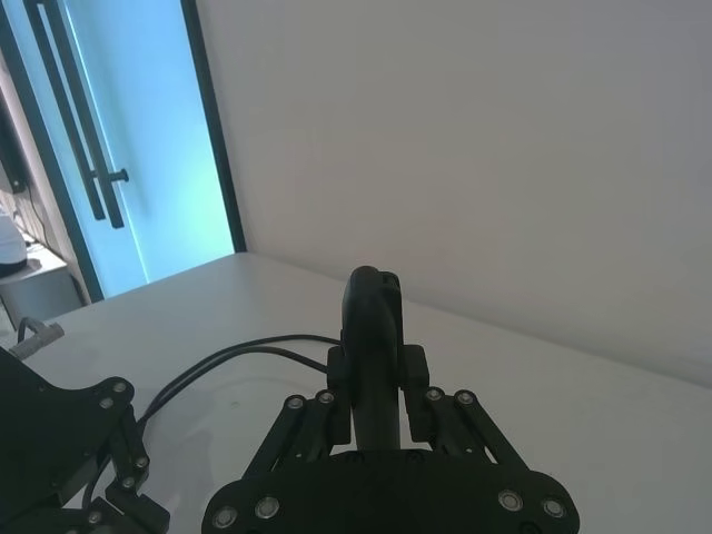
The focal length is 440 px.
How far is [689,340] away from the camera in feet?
1.222

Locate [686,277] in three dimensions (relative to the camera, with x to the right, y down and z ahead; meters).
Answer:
(0.273, 0.009, 0.359)

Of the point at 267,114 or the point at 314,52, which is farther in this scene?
the point at 267,114

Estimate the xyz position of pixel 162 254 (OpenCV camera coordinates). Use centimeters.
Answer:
(-54.1, -3.5, 120.8)

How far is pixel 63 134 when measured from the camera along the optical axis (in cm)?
149.9

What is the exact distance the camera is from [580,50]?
0.355 m

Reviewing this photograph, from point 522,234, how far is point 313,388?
259 mm

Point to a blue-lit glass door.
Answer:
(124, 146)

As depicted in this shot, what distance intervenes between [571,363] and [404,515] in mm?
357

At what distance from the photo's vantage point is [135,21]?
0.899m

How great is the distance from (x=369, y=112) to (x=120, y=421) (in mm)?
421

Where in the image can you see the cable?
(245,350)

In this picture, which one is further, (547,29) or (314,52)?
(314,52)

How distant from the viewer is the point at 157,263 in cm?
125.8

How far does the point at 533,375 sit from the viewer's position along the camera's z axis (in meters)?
0.392

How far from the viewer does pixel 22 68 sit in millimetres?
1589

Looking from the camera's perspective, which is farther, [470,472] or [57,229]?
[57,229]

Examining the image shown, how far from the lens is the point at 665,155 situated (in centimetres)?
34.0

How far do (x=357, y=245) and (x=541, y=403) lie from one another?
1.087 feet
